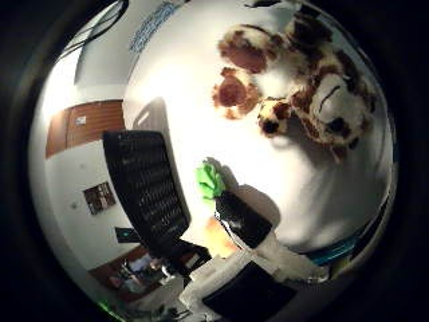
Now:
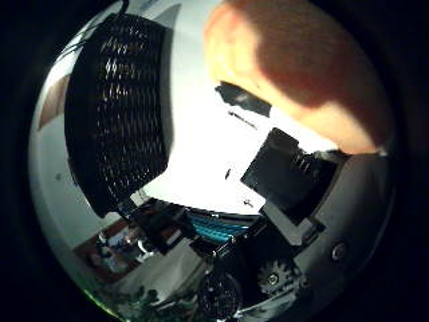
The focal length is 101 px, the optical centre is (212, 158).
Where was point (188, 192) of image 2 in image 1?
[202, 238]
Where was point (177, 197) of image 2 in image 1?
[196, 239]
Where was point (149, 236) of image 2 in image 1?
[171, 262]
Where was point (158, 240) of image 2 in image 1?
[179, 264]
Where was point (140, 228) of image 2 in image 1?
[163, 257]
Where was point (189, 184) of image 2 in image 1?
[202, 235]
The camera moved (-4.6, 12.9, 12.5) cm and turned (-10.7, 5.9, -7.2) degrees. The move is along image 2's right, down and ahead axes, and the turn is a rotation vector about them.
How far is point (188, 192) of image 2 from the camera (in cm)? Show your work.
Same point in image 1: (202, 238)
Lens distortion: too large to triangulate
Estimated depth ≈ 17.3 cm
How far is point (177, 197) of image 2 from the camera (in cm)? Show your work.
Same point in image 1: (196, 239)
Lens distortion: too large to triangulate
Estimated depth ≈ 20.1 cm
